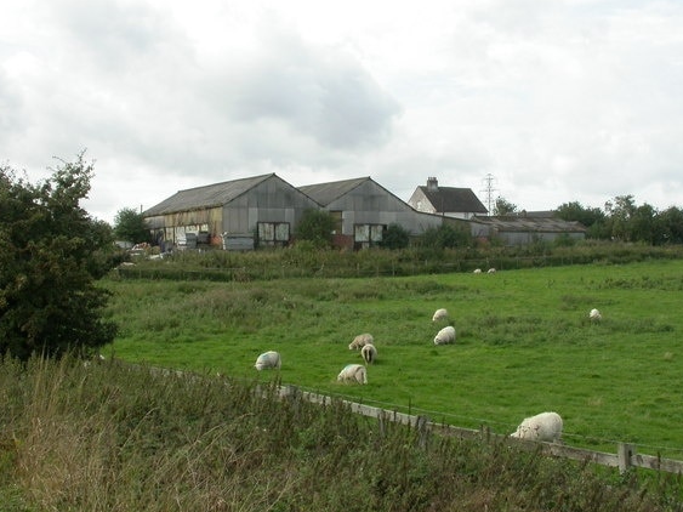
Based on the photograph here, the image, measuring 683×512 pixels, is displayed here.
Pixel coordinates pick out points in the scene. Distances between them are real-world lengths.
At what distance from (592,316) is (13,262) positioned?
70.4 feet

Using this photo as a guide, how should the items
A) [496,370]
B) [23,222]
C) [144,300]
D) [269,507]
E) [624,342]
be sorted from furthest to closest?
[144,300]
[624,342]
[496,370]
[23,222]
[269,507]

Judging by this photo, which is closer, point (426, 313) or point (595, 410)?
point (595, 410)

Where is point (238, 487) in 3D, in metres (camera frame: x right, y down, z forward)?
(-0.85, 1.90, 6.61)

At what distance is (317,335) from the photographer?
94.4ft

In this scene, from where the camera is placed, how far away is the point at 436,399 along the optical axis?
17.2 m

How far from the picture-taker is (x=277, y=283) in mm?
46354

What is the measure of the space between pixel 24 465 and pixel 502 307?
29769mm

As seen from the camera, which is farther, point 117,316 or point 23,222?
point 117,316

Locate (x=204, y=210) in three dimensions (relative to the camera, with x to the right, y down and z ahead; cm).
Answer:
(-1191, -395, 7029)

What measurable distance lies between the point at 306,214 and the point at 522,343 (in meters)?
45.5

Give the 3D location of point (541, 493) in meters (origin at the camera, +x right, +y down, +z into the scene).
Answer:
(1.75, 2.07, 6.95)

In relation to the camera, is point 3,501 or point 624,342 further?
point 624,342

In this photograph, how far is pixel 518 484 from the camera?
24.2ft

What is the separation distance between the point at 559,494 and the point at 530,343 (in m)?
18.2

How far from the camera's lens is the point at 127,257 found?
18.4 meters

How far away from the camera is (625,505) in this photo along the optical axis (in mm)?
6882

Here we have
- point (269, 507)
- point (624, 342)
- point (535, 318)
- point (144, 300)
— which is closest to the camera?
point (269, 507)

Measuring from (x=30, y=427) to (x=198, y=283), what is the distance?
123 ft

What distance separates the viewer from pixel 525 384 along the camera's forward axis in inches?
743

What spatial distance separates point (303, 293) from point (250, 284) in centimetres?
495

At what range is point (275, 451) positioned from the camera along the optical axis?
26.9ft

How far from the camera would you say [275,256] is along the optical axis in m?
58.2
